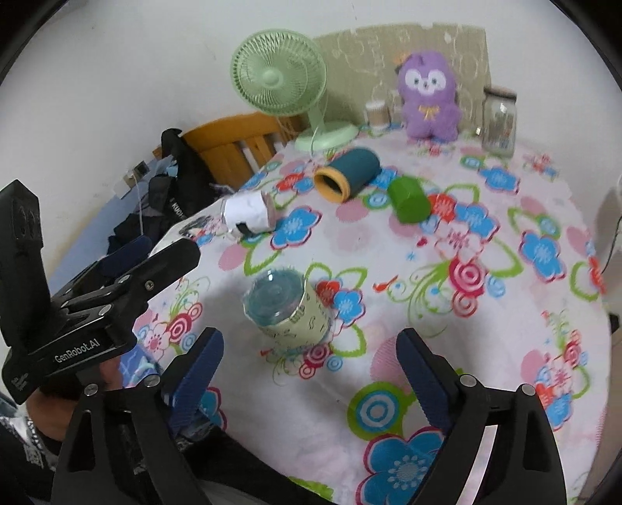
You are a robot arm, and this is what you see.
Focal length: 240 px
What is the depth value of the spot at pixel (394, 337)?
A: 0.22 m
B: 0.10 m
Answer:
A
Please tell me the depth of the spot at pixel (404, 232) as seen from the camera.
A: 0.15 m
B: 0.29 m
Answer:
B
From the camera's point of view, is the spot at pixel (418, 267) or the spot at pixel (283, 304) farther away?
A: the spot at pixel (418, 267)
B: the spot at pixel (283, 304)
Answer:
A
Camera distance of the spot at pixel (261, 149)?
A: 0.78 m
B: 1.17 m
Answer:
A
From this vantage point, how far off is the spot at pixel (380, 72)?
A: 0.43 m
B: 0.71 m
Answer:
A
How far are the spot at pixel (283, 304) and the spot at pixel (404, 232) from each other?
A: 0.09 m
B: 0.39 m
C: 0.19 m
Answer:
C
